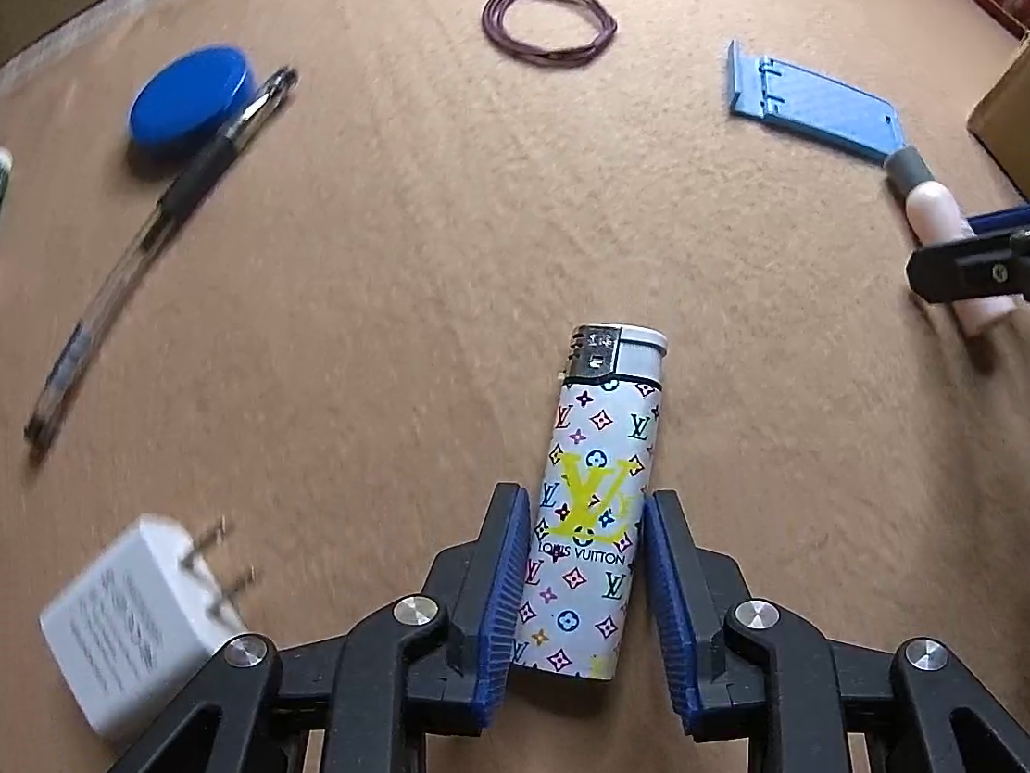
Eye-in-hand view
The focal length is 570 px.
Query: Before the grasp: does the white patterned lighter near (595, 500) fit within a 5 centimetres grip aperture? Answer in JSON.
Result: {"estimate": true}
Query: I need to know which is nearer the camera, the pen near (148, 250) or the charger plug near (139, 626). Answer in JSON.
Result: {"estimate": "charger plug"}
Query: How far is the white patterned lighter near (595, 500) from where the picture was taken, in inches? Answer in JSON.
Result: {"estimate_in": 4.6}
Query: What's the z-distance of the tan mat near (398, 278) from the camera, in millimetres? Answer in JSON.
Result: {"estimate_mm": 144}
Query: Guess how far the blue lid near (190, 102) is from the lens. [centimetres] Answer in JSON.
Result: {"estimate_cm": 14.5}
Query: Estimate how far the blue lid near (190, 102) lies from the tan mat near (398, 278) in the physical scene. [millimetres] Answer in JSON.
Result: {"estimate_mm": 107}
